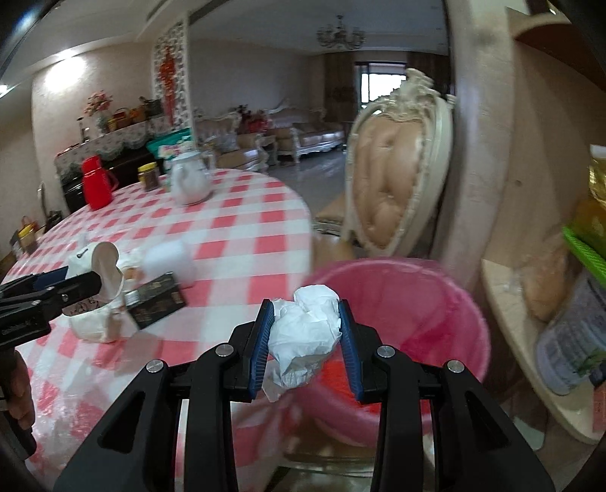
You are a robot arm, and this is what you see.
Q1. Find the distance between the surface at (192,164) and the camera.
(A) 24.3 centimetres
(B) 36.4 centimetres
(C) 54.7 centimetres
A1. (C)

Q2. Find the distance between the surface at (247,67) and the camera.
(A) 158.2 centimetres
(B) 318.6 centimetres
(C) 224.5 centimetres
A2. (B)

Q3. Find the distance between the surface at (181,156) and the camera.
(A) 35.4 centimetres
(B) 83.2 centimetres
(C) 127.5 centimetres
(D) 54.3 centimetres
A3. (D)

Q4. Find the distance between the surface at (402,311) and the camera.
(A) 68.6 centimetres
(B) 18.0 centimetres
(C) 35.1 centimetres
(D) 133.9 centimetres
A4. (C)

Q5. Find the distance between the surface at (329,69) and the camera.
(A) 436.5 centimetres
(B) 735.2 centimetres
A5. (A)

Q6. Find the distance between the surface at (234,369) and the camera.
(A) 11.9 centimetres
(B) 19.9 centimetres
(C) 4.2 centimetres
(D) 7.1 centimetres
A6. (D)

